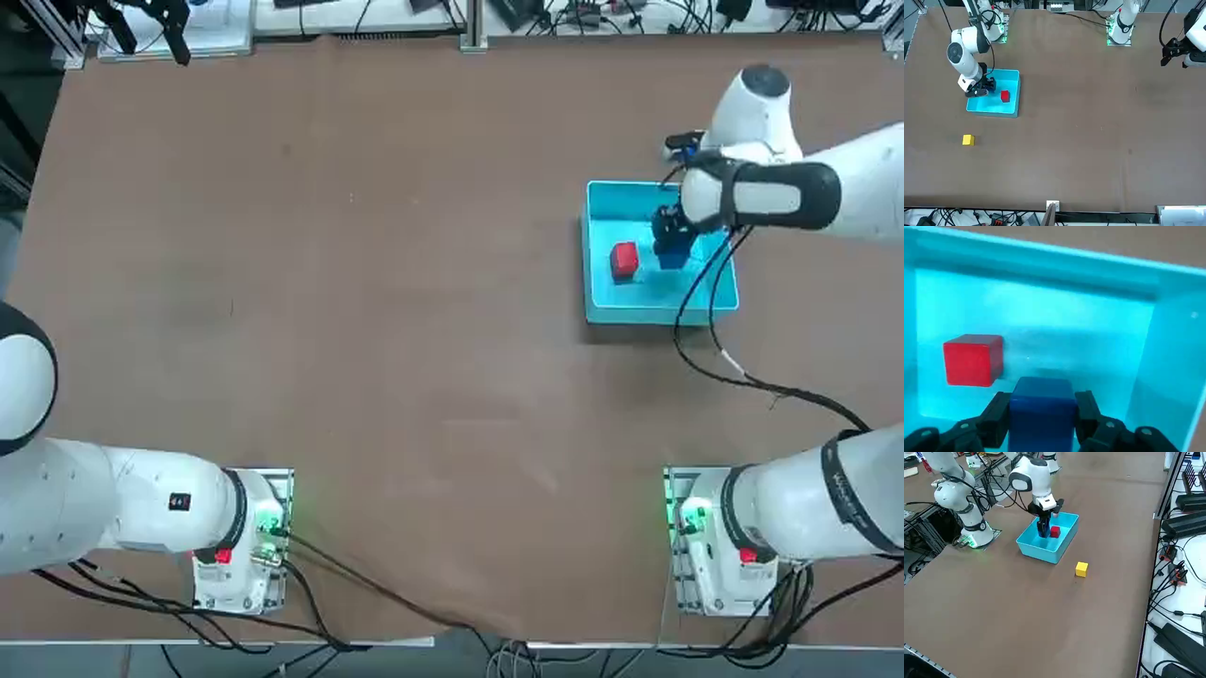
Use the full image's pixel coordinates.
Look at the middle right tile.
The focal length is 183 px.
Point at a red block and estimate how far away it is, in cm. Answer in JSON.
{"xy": [972, 360], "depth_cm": 18.9}
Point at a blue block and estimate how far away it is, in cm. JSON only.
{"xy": [1042, 415], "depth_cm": 12.3}
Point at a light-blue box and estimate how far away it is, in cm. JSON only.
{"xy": [1064, 311], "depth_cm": 23.0}
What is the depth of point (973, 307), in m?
0.229
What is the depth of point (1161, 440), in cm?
8.7
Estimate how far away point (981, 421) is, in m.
0.102
